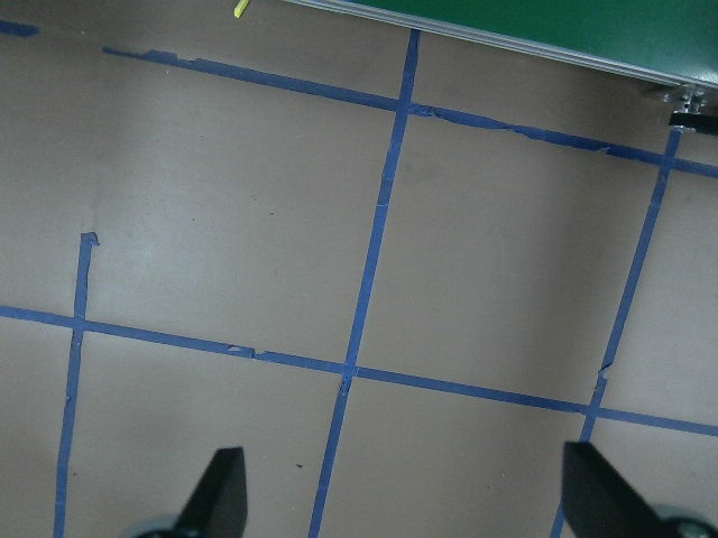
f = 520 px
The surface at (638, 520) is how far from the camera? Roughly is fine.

11 centimetres

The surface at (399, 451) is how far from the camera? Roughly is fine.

50 centimetres

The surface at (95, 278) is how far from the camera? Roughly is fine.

46 centimetres

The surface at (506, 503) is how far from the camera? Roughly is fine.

52 centimetres

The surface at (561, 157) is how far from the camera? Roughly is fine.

45 centimetres

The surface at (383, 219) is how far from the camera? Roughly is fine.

46 centimetres

